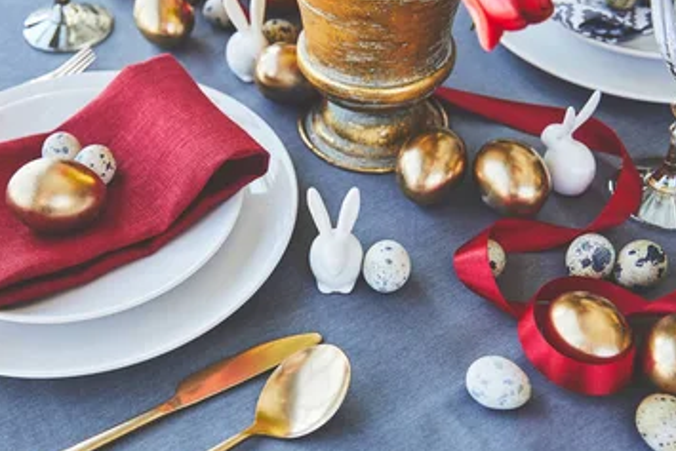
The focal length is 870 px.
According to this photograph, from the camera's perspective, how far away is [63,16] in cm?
71

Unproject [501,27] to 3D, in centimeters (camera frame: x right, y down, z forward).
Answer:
(7, -9, 40)

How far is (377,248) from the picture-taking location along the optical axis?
20.0 inches

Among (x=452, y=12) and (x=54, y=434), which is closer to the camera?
(x=54, y=434)

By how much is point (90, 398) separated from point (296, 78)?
27 cm

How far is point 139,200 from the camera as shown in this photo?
1.66 feet

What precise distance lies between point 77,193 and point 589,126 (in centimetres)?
35

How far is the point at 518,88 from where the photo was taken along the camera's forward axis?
669 millimetres

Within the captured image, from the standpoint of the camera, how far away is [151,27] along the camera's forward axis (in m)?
0.68

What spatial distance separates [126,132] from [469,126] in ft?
0.80

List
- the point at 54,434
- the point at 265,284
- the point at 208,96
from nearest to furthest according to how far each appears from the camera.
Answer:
the point at 54,434, the point at 265,284, the point at 208,96

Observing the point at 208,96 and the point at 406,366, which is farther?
the point at 208,96

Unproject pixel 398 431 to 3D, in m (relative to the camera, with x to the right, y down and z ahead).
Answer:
(0.03, 0.11, 0.45)

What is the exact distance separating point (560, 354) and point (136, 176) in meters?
0.27

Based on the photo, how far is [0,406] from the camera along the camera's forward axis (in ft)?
1.47

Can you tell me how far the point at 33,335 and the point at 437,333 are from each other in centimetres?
22

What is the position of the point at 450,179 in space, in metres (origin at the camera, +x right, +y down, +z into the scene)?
(0.07, -0.03, 0.55)

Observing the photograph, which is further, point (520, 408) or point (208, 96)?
point (208, 96)

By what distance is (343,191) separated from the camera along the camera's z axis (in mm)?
582

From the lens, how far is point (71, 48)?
692 mm

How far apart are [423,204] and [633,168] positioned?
0.14 m

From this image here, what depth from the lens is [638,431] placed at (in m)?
0.44

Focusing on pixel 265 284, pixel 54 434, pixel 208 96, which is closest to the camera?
pixel 54 434
